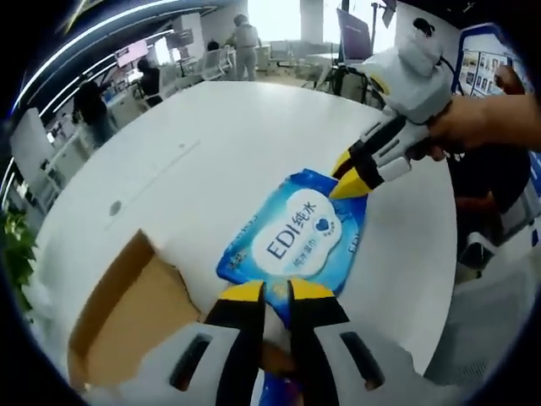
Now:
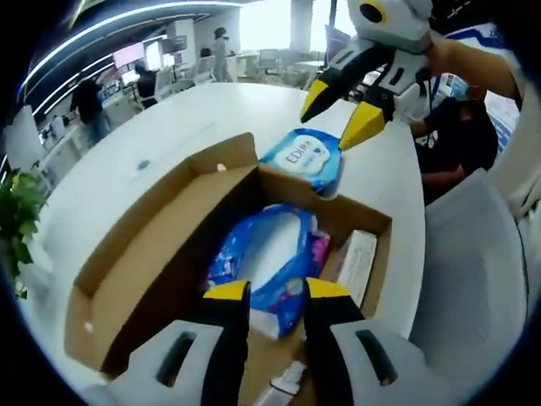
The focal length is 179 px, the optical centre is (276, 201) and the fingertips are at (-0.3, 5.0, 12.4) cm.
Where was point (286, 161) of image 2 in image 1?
[268, 256]
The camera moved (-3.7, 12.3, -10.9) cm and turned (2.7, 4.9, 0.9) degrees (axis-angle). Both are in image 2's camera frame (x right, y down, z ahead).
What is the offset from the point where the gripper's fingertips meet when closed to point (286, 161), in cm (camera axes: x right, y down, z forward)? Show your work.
In image 1: (268, 256)
Lens distortion: small
Corrected for the turn = (268, 256) rotated by (-2.7, -4.9, -0.9) degrees = (253, 266)
Parallax in y = 266 - 161 = 105 px
Pixels from centre = 266 - 201 = 65 px
Depth = (focal length * move down - pixels from centre * move ahead) / parallax = (179 * 12.3 - 65 * (-10.9)) / 105 = (2201.7 - (-708.5)) / 105 = 2910.2 / 105 = 27.7 cm
Right of the camera = (x - centre x) * depth / focal length = (286 - 276) * 27.7 / 179 = 1.5 cm
Down from the camera = (y - centre y) * depth / focal length = (161 - 201) * 27.7 / 179 = -6.2 cm
From the fingertips = (right, down, depth) - fingertips = (1.5, -6.2, 27.7) - (-0.3, 5.0, 12.4) = (1.8, -11.2, 15.3) cm
If I closed now, would that point be between the fingertips? no
